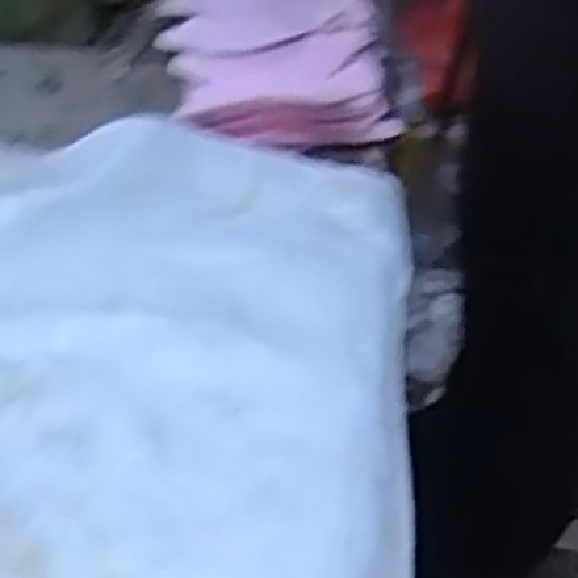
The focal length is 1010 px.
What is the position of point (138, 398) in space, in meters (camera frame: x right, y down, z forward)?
(-0.072, 0.052, 0.476)

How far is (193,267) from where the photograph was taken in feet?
1.779

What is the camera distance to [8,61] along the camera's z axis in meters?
0.738

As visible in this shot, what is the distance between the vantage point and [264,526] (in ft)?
1.367

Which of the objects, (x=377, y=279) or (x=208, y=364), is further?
(x=377, y=279)

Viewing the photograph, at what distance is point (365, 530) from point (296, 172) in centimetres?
26.1

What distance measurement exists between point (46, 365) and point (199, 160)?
6.48 inches

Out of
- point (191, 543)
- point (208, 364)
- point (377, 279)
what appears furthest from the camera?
point (377, 279)

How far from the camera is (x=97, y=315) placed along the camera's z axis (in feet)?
1.673

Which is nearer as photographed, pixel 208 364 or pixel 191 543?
pixel 191 543

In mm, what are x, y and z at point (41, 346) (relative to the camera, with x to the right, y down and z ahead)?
(-123, 29, 498)

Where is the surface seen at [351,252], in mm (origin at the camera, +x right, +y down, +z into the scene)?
(35, -20, 570)

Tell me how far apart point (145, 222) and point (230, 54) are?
17.2cm

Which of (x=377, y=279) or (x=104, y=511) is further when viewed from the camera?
(x=377, y=279)

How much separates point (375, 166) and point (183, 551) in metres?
0.317

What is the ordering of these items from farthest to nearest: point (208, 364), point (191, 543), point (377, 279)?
1. point (377, 279)
2. point (208, 364)
3. point (191, 543)

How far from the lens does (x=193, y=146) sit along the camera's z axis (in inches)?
23.45

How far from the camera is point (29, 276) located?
1.695 feet

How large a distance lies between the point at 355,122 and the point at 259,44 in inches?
3.60

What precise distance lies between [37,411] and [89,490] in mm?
57

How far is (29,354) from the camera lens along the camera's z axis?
0.496 metres

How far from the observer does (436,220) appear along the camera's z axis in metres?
1.903

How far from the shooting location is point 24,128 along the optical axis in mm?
681
